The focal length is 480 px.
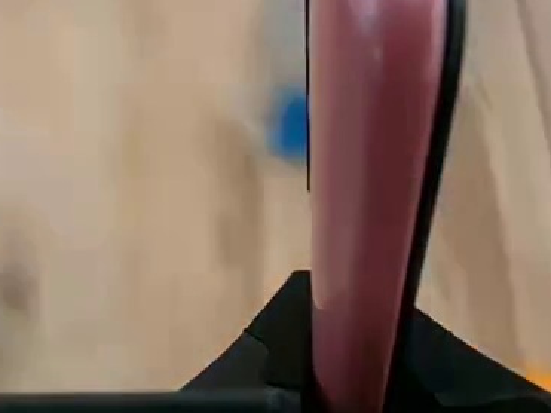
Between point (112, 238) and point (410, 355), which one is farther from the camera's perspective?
point (112, 238)

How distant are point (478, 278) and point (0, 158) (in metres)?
0.304

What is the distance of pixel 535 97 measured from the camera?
0.359m

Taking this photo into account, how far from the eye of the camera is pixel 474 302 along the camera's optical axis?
0.312m

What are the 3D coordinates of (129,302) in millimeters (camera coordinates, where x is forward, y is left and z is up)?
(271, 81, -54)

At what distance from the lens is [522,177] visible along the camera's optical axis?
1.116ft

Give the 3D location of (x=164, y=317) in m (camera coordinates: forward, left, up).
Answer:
(0.273, 0.063, -0.062)

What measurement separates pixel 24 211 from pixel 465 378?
0.269 m

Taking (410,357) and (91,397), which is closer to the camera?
(91,397)

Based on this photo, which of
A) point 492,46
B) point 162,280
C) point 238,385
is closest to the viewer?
point 238,385

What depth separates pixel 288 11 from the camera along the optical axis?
335mm

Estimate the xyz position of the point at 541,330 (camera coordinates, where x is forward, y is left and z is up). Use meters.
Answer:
(0.318, -0.181, -0.084)

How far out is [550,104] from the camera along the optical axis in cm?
36.1

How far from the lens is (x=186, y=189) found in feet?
0.958

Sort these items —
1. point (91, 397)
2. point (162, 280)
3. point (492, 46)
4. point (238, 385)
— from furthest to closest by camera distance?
point (492, 46)
point (162, 280)
point (238, 385)
point (91, 397)

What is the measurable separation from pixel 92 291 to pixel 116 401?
253 mm

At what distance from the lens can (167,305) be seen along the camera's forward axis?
27.4 centimetres

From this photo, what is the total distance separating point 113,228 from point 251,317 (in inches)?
3.74

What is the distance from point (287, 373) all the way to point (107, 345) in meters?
0.229

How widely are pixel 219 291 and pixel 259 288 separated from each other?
0.078 feet

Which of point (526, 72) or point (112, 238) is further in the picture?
point (526, 72)

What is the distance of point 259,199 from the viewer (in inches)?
11.77

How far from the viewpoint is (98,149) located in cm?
28.8
